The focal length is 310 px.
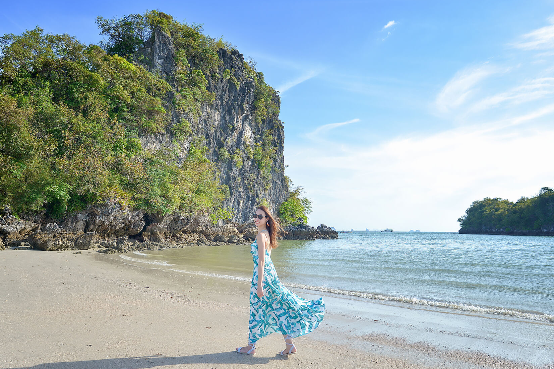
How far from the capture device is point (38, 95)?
813 inches

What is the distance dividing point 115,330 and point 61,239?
50.9 feet

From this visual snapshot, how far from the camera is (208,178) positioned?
3304cm

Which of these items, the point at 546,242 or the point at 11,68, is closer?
the point at 11,68

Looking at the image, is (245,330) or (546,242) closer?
(245,330)

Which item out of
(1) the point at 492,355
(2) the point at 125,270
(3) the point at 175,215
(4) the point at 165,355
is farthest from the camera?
(3) the point at 175,215

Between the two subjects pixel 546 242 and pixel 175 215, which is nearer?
pixel 175 215

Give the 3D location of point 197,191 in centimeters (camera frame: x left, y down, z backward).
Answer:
(797, 73, -3045)

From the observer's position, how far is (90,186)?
754 inches

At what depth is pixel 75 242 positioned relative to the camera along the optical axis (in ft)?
54.5

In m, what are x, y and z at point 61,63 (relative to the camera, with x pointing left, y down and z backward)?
(16.58, -9.32, -23.27)

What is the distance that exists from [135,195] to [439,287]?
790 inches

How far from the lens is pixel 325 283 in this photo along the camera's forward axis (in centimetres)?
1093

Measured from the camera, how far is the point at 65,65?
915 inches

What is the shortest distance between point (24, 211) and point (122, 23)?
23013mm

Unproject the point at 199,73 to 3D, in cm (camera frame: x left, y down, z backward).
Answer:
(875, -1250, -3491)

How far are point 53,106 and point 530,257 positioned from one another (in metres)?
34.0

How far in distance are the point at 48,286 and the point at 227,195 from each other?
33131 millimetres

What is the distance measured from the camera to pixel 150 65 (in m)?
30.9

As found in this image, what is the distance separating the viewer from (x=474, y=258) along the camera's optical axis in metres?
21.3

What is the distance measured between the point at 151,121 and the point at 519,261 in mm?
28586

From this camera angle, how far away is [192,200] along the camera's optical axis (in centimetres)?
2805

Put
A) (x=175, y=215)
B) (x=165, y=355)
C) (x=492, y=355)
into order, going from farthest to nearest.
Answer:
(x=175, y=215) > (x=492, y=355) > (x=165, y=355)
